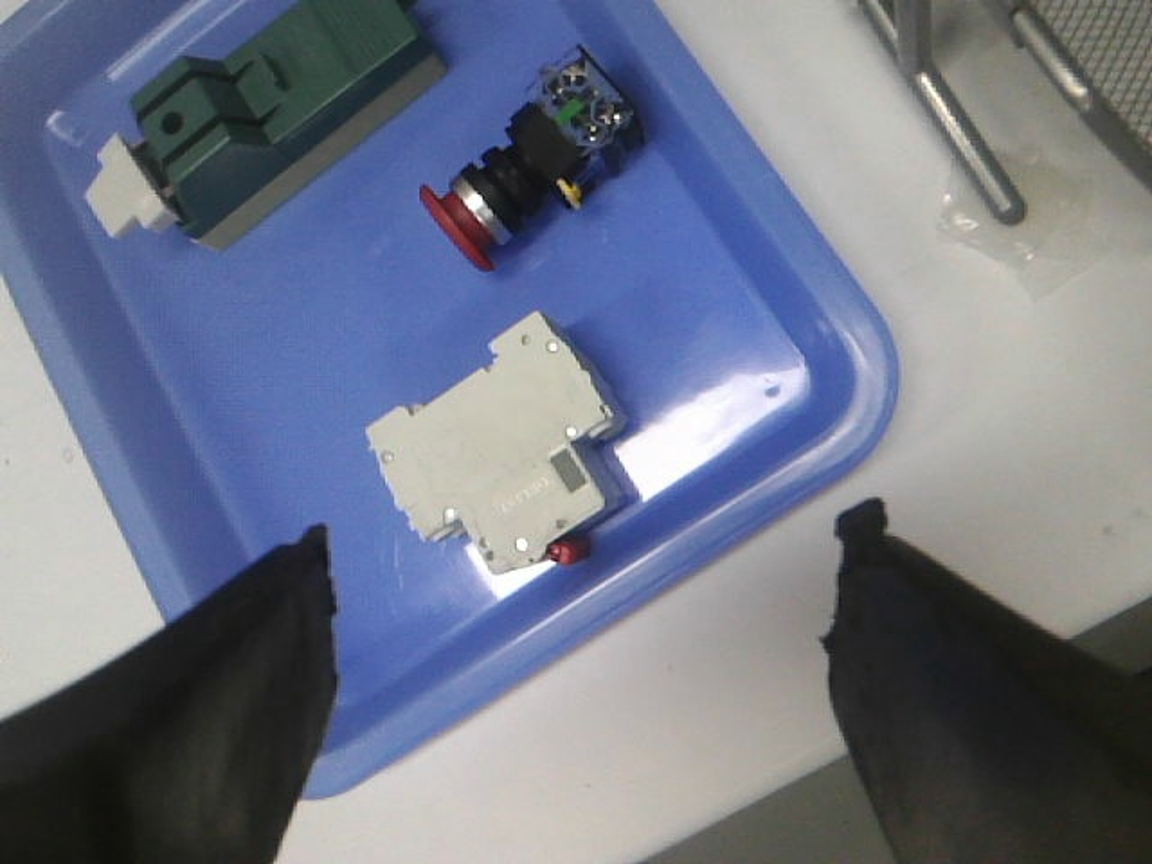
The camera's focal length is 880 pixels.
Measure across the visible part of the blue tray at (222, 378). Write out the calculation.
True size ~ 25.7 cm
Opposite edges: (91, 459), (699, 71)
Size in pixels = sqrt((699 - 91)**2 + (459 - 71)**2) = 721 px
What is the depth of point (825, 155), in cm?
30.8
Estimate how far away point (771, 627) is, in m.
0.293
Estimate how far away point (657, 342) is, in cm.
31.2
